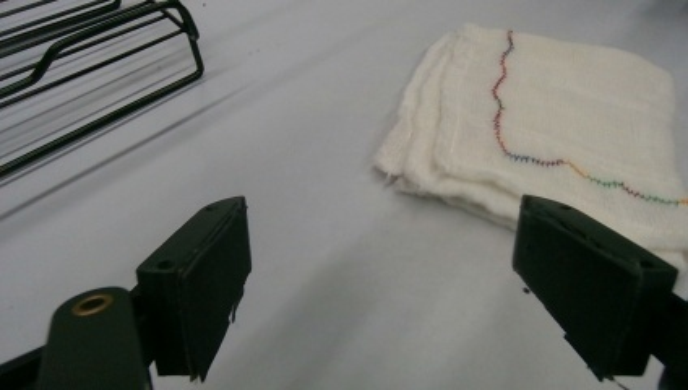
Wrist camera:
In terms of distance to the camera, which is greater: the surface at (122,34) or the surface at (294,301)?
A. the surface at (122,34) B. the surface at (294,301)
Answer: A. the surface at (122,34)
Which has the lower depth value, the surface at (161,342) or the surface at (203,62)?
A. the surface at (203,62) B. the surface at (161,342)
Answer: B. the surface at (161,342)
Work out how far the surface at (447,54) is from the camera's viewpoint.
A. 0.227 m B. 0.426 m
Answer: A. 0.227 m
